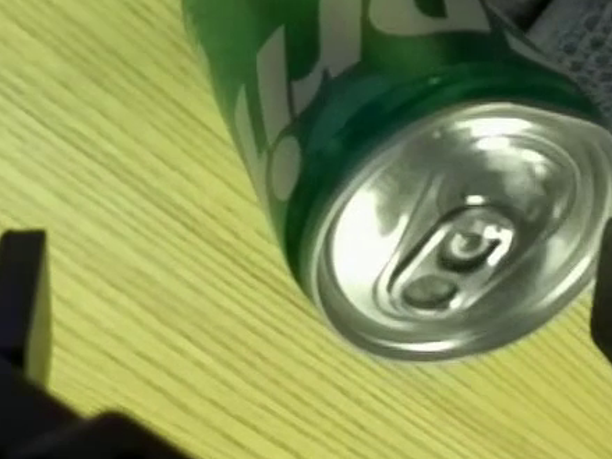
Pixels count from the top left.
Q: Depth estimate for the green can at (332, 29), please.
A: 0.188 metres.
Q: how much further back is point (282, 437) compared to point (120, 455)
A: 0.261 metres.
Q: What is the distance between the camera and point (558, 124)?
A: 0.172 metres.
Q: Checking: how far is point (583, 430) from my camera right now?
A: 0.397 metres.
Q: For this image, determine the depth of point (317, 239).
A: 0.174 metres.
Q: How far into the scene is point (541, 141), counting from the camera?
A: 0.174 metres.
